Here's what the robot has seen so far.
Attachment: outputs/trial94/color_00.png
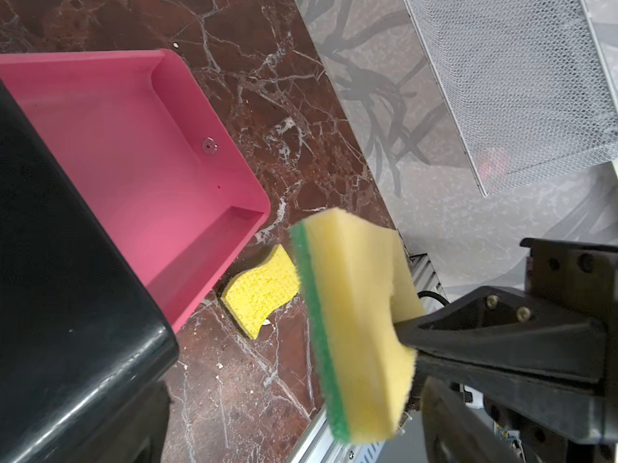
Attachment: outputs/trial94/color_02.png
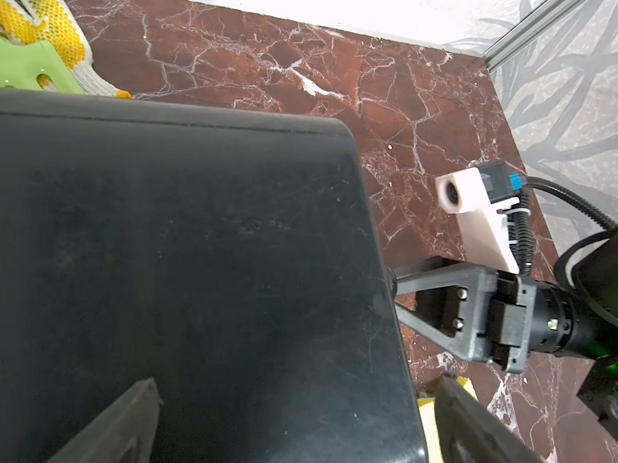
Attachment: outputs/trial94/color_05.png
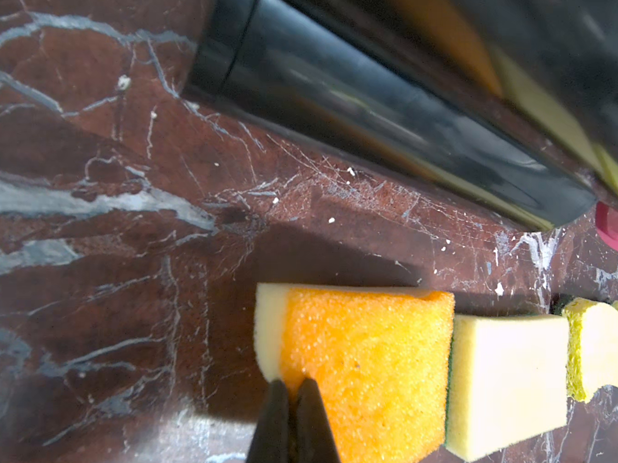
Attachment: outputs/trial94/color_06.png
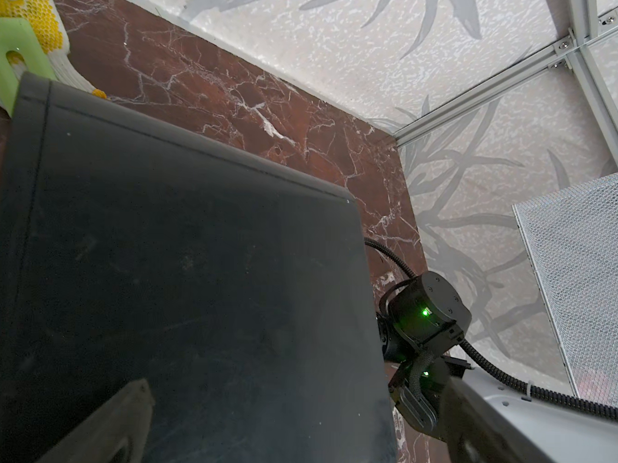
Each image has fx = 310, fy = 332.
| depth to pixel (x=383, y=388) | 19.8 centimetres. |
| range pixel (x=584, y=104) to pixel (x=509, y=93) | 13.3 centimetres. |
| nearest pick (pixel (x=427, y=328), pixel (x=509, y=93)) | Pixel (x=427, y=328). |
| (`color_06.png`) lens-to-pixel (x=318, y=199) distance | 20.3 centimetres. |
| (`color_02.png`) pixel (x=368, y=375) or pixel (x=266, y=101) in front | Pixel (x=368, y=375). |
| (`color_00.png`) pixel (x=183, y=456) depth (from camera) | 31.8 centimetres. |
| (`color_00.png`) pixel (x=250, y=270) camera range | 39.3 centimetres. |
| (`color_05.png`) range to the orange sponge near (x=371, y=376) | 11.1 centimetres. |
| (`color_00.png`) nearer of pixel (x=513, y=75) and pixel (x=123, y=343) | Pixel (x=123, y=343). |
